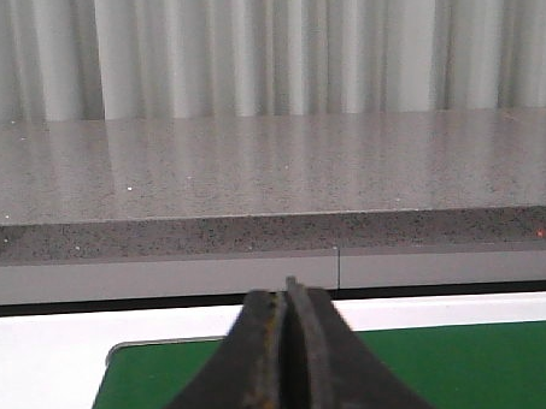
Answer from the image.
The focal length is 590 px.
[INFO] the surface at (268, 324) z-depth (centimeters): 10.3
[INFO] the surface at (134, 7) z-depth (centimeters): 111.1
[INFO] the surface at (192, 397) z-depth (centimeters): 7.8
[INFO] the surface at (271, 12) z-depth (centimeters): 113.1
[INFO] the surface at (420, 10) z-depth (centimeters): 109.6
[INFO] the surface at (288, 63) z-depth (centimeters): 114.8
